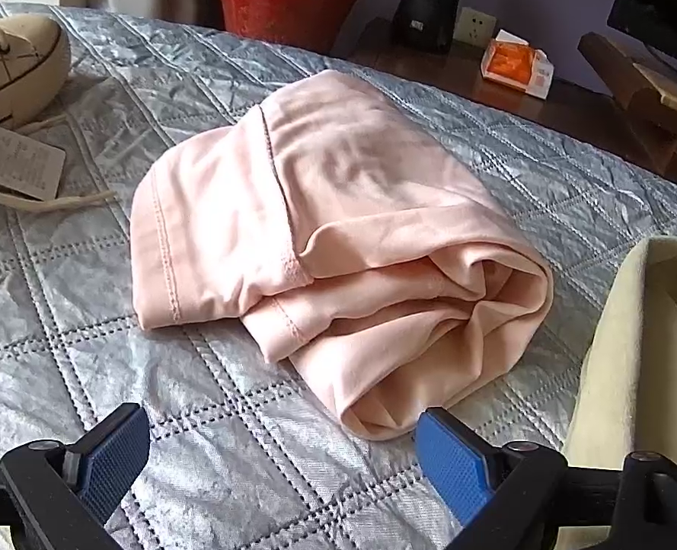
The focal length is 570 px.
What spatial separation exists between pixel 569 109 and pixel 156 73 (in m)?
0.82

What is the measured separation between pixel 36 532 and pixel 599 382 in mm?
158

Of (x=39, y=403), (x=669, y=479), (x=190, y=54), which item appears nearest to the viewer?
(x=669, y=479)

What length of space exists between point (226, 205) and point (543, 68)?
0.88 m

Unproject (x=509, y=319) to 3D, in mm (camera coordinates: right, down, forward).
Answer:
(68, 17, 218)

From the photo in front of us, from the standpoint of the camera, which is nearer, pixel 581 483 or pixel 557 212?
pixel 581 483

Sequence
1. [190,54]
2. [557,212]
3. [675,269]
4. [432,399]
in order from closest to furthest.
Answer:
[432,399], [675,269], [557,212], [190,54]

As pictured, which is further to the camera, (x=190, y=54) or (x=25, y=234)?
(x=190, y=54)

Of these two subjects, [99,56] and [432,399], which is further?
[99,56]

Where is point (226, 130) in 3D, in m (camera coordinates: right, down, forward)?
(-0.049, -0.064, 0.244)

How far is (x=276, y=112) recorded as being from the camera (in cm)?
23.9

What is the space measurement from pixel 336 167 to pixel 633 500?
165 mm

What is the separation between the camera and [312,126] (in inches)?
9.24

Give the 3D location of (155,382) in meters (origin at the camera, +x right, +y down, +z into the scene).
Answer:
(-0.060, 0.036, 0.178)

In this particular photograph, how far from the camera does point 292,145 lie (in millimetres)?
224

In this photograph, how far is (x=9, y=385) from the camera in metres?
0.16

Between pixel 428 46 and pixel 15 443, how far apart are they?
1.01 m

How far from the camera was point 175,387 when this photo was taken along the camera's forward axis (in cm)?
18.0

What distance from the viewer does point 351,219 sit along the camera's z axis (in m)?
0.20

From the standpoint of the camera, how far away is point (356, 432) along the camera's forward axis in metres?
0.18

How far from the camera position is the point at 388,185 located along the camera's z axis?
8.66 inches

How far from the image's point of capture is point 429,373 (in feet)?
0.65

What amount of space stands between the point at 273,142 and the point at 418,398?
0.11m
